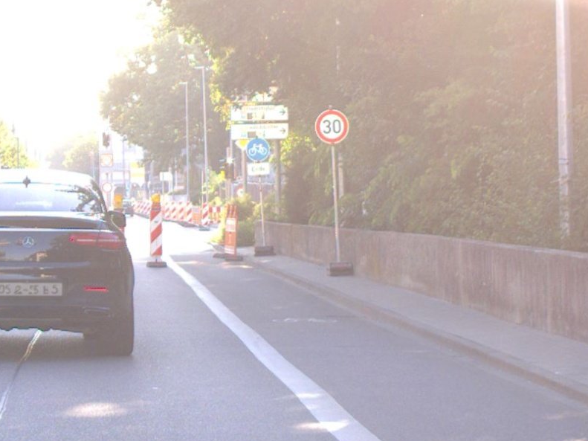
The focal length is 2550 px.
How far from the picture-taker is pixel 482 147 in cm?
3682

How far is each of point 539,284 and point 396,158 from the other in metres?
21.0

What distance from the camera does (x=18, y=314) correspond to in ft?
72.2

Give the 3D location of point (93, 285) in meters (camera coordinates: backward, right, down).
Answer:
(-22.20, -1.75, 0.56)

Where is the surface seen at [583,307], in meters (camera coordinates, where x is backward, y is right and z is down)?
(-24.52, 2.75, 0.83)

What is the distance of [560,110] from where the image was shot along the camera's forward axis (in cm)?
3109

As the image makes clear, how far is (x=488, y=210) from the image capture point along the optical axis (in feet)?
106

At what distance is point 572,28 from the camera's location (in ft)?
106

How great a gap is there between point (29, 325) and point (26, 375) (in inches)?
58.0

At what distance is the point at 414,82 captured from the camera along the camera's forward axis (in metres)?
41.4

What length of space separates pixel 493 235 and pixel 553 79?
2.13 m

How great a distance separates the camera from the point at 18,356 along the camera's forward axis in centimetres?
2357

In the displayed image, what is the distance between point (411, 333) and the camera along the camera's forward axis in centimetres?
2819

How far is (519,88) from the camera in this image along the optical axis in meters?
34.7

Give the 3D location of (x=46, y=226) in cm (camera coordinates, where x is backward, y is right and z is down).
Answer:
(-2246, -219, 5)

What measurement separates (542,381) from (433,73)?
20.9 m
